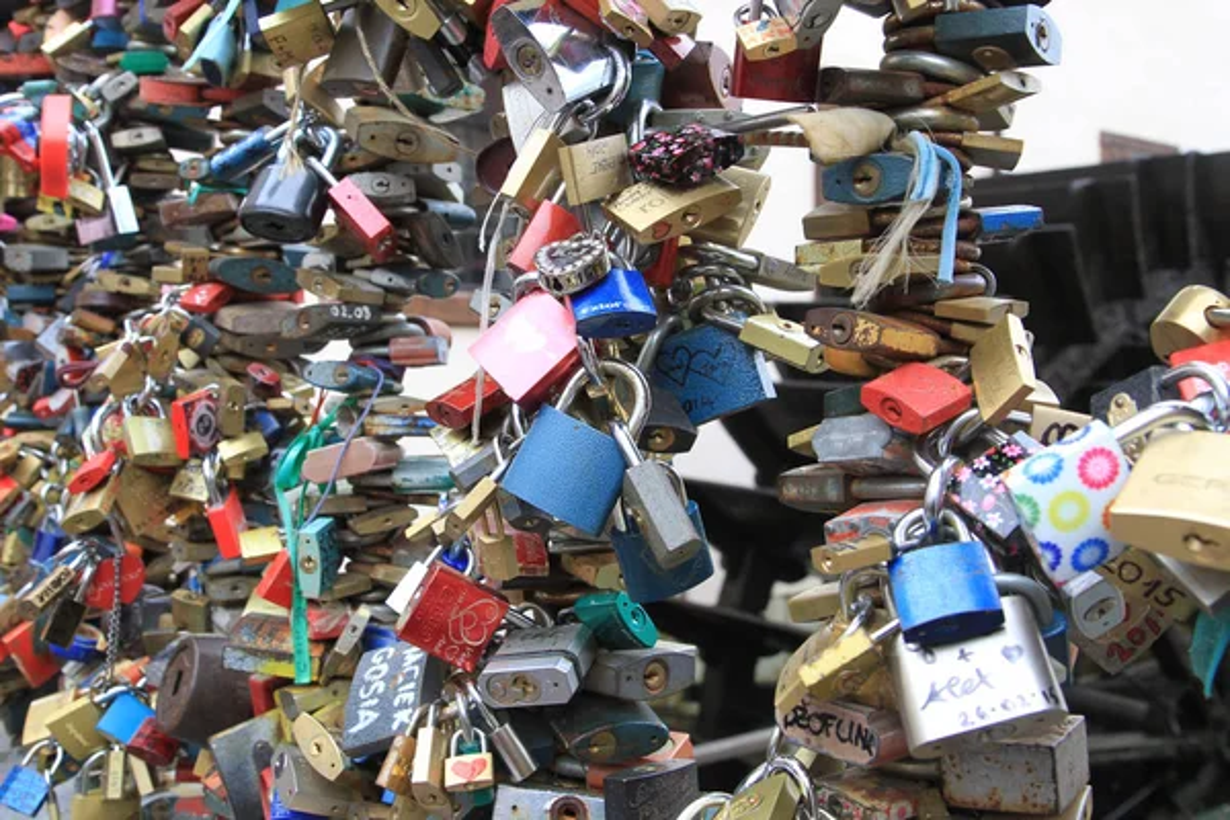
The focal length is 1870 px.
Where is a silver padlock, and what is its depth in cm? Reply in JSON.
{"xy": [980, 679], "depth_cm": 63.8}
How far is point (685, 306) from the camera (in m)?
0.815
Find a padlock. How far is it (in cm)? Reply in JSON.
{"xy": [1079, 493], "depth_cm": 63.4}
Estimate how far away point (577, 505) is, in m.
0.724
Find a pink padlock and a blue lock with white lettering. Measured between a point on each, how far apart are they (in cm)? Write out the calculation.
Pink padlock: at (529, 347), depth ≈ 75.2 cm
Blue lock with white lettering: at (944, 585), depth ≈ 64.3 cm
Gap in the image plane ≈ 17.0 cm
Depth gap = 75.2 - 64.3 = 10.9 cm
Distance = √(gap in the image plane² + depth gap²) = √(17.0² + 10.9²) = 20.2 cm
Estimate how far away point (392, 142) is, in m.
0.979
